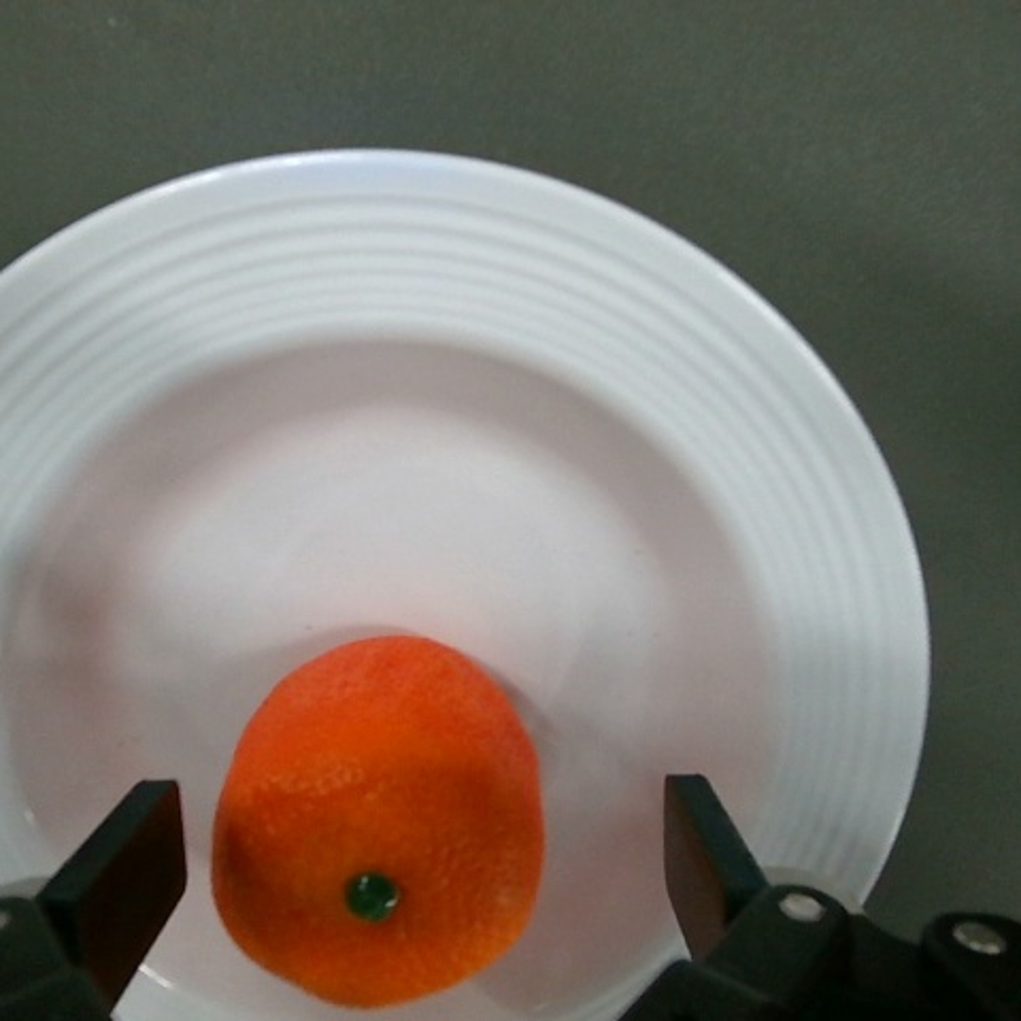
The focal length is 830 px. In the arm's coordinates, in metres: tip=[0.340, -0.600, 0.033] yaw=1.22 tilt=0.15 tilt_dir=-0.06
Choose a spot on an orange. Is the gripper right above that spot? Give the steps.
Orange: at (379, 819)
Where the gripper would land: (426, 831)
Gap right in the picture: about -0.007 m
Gap up in the picture: about 0.017 m
Picture right, in the arm's axes = (cos(yaw), sin(yaw)) = (cos(1.22), sin(1.22)) = (0.344, 0.939)
Picture up, in the arm's axes = (-sin(yaw), cos(yaw)) = (-0.939, 0.344)
Move = gap right * picture right + gap up * picture up = -0.007 * (0.344, 0.939) + 0.017 * (-0.939, 0.344) = (-0.018, -0.001) m
Target = tip + move = (0.340, -0.600) + (-0.018, -0.001) = (0.322, -0.601) m
Distance to move = sqrt((-0.018)^2 + (-0.001)^2) = 0.018 m
Lined up (within 0.02 m)? 0.018 < 0.02, so yes
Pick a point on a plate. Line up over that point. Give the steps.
Plate: at (366, 320)
Where the gripper would land: (426, 831)
Gap right in the picture: about -0.009 m
Gap up in the picture: about 0.099 m
Picture right, in the arm's axes = (cos(yaw), sin(yaw)) = (cos(1.22), sin(1.22)) = (0.344, 0.939)
Picture up, in the arm's axes = (-sin(yaw), cos(yaw)) = (-0.939, 0.344)
Move = gap right * picture right + gap up * picture up = -0.009 * (0.344, 0.939) + 0.099 * (-0.939, 0.344) = (-0.096, 0.026) m
Target = tip + move = (0.340, -0.600) + (-0.096, 0.026) = (0.244, -0.574) m
Distance to move = sqrt((-0.096)^2 + 0.026^2) = 0.099 m
Lined up before the move (within 0.02 m)? 0.099 >= 0.02, so no
